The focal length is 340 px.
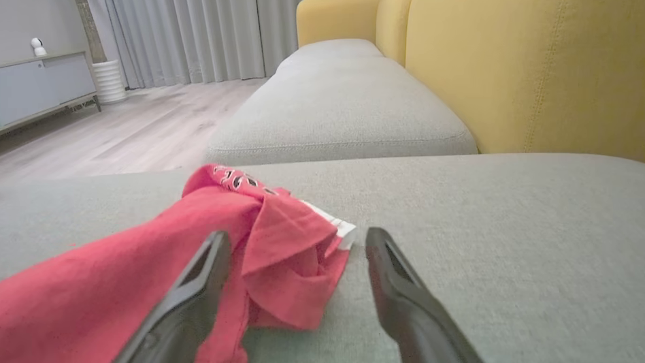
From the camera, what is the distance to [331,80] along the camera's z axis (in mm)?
1056

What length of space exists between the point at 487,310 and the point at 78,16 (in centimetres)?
410.9

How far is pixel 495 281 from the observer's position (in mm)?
232

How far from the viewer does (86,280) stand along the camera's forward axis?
141 millimetres

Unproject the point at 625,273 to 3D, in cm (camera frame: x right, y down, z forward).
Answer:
(20.9, 6.3, 23.7)

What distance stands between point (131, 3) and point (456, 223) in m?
4.250

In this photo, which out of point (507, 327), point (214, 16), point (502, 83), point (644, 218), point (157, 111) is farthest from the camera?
point (214, 16)

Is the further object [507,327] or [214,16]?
[214,16]

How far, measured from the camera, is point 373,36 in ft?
8.986

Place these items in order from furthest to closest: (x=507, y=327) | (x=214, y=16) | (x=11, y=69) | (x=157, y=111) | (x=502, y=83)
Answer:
(x=214, y=16)
(x=157, y=111)
(x=11, y=69)
(x=502, y=83)
(x=507, y=327)

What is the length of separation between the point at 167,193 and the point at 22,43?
10.547ft

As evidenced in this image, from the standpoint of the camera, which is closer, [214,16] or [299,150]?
[299,150]

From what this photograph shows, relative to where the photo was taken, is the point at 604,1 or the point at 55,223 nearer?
the point at 55,223

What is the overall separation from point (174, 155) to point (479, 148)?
4.726 feet

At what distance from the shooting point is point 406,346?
0.074 metres

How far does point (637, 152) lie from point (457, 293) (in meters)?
0.545

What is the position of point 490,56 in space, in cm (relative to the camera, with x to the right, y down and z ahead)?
(31.5, -23.3, 67.7)

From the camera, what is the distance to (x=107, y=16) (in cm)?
345.3

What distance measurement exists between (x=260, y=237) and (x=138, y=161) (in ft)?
5.657

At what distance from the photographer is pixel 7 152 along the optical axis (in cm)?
201.3

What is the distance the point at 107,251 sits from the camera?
0.147 m

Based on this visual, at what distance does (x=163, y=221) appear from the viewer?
15.9cm

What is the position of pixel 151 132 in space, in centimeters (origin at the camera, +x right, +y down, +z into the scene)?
(-109.5, -31.5, 209.8)
